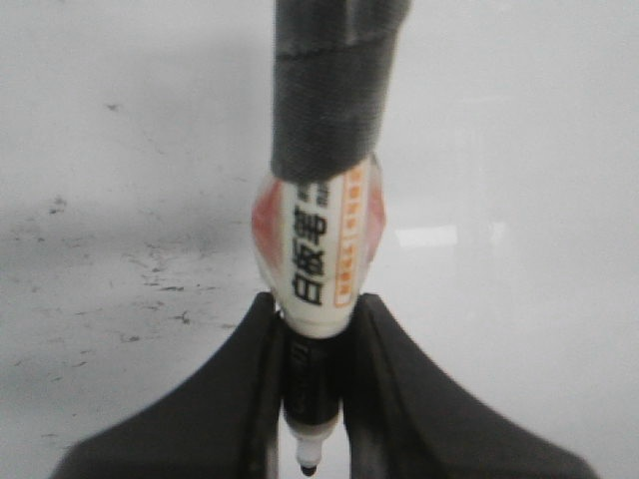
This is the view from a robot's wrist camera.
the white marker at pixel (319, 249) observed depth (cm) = 9.2
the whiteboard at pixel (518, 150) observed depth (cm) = 17.1
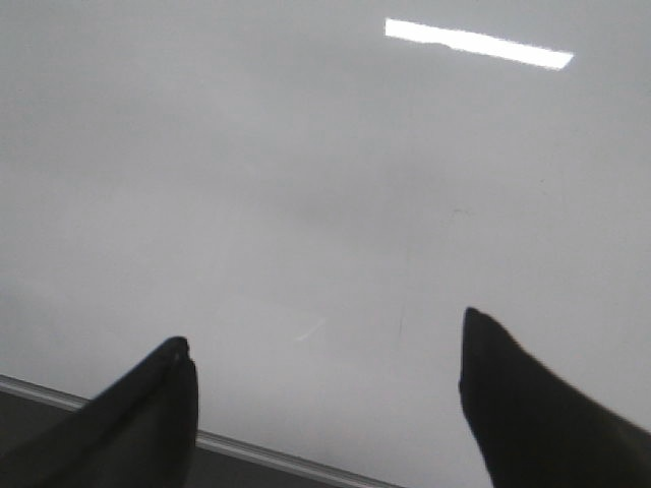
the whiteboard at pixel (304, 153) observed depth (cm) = 34.4
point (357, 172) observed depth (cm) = 34.2
